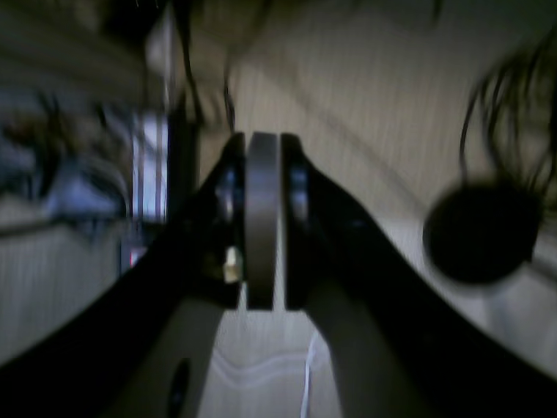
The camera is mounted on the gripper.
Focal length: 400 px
In this picture, how far from the camera is the spot at pixel x=239, y=345 in cm?
76.4
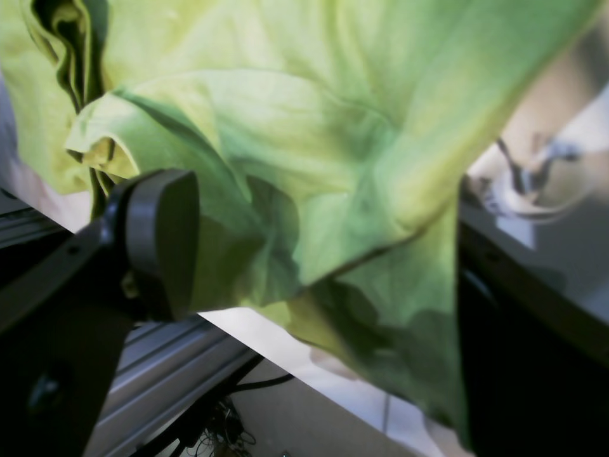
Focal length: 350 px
In this picture, how far from the camera is the spot at pixel x=504, y=160 in cm?
9.2
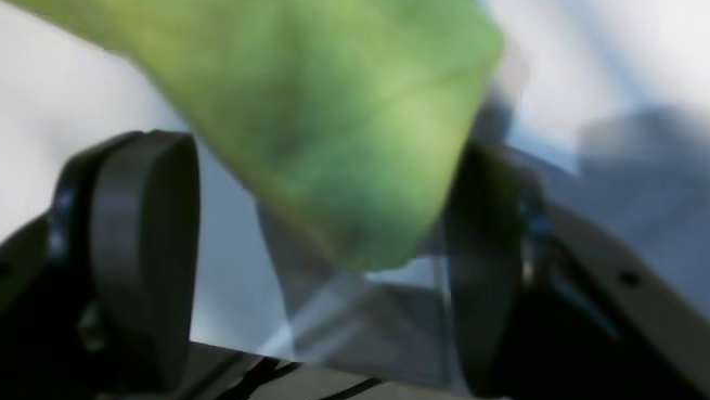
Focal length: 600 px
In this picture, how far from the camera is the spot at pixel x=318, y=323 in cm?
16.7
